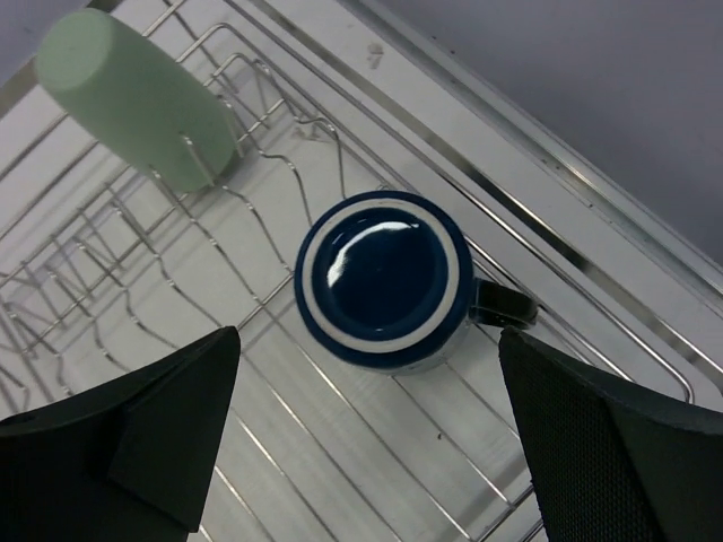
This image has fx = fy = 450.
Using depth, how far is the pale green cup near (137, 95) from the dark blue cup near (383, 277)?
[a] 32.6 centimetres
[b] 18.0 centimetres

b

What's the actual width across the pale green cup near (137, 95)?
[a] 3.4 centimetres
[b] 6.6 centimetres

b

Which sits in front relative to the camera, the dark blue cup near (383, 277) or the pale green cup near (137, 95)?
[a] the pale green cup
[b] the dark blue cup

b

